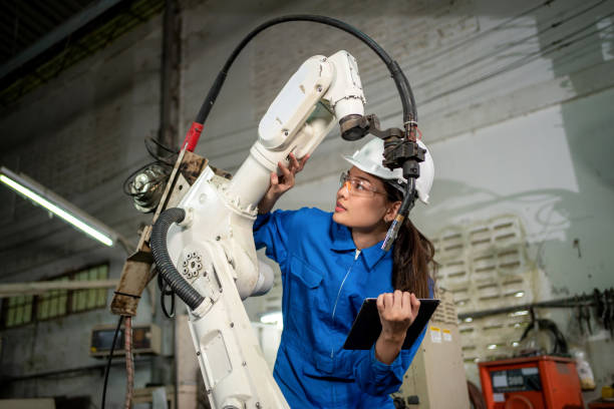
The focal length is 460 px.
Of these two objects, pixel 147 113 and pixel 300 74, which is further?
pixel 147 113

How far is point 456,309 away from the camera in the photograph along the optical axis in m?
3.37

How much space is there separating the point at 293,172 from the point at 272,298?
9.22 ft

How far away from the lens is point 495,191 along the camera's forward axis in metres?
3.49

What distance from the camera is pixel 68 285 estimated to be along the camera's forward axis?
411 cm

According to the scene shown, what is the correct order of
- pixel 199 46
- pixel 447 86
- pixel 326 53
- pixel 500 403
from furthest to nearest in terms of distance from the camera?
pixel 199 46 → pixel 326 53 → pixel 447 86 → pixel 500 403

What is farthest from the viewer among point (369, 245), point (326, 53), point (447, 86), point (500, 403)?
point (326, 53)

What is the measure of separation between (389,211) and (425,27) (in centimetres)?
305

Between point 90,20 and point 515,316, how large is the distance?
18.7 ft

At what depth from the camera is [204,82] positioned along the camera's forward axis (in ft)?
19.1

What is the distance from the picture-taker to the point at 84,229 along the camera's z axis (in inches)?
167

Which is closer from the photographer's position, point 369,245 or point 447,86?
point 369,245

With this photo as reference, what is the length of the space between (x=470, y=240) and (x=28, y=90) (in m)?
7.86

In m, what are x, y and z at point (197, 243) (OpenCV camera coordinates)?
(-0.38, 0.13, 1.60)

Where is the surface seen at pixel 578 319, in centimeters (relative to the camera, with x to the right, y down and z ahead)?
(174, 74, 297)

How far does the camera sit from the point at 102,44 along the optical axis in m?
7.21

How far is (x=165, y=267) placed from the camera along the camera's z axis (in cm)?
146

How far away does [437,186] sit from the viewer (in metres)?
3.76

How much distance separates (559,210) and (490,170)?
573mm

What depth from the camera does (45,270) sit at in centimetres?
634

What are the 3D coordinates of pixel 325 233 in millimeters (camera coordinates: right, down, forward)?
(73, 113, 1829)

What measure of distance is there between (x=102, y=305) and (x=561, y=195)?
487cm

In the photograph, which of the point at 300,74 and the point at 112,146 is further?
the point at 112,146
